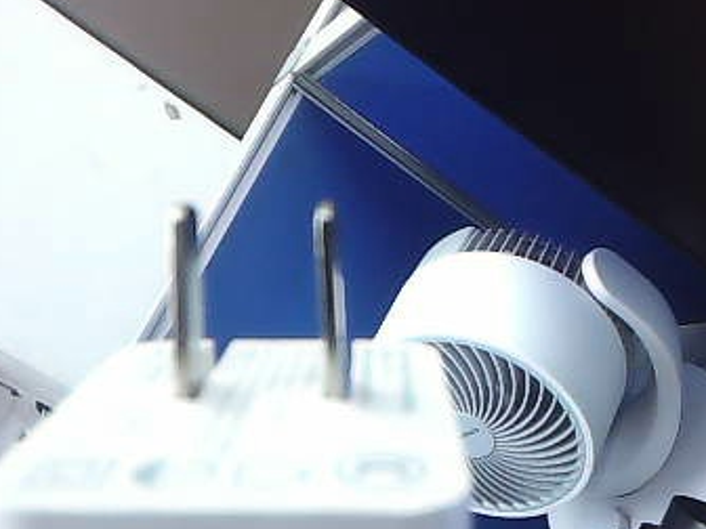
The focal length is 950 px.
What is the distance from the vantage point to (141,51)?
1945 millimetres

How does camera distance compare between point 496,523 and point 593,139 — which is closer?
point 593,139

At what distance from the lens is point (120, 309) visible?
1886 millimetres

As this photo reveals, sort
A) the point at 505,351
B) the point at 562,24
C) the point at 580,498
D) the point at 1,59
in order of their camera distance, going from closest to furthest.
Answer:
the point at 562,24
the point at 505,351
the point at 580,498
the point at 1,59

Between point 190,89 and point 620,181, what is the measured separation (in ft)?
5.195

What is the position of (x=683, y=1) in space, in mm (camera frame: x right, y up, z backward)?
(126, 100, -368)

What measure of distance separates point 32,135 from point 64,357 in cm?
42.9

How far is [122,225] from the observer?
1.902 metres

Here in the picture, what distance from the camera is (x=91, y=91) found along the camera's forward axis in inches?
74.87

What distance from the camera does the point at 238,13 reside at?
6.644 ft

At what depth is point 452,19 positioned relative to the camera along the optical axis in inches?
17.29

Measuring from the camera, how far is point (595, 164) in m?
0.499

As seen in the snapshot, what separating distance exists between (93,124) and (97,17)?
212 millimetres

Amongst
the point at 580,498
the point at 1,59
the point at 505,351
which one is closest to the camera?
the point at 505,351

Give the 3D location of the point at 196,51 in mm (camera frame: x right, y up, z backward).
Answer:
(-322, 438, -1989)

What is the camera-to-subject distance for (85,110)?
1.892 metres

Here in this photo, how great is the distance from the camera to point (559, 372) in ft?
2.168

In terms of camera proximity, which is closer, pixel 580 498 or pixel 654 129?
pixel 654 129

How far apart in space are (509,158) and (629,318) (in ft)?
0.648

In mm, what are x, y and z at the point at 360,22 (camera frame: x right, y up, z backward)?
(6, 191, -762)

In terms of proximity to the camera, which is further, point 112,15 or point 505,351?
point 112,15

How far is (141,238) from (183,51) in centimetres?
39.5

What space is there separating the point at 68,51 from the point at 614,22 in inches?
65.47
